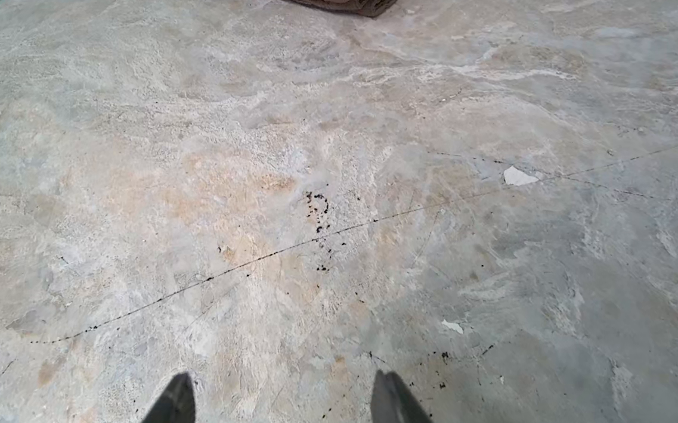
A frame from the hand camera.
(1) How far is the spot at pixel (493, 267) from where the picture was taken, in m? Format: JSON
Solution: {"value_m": 0.266}
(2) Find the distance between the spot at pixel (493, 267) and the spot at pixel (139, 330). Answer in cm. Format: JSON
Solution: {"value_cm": 21.8}
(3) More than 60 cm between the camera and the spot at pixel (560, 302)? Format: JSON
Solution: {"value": false}
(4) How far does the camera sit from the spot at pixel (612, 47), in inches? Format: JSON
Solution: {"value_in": 14.3}
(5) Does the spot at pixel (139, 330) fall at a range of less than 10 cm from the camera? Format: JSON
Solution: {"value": false}
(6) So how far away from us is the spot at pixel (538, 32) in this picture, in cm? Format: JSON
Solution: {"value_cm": 37.2}
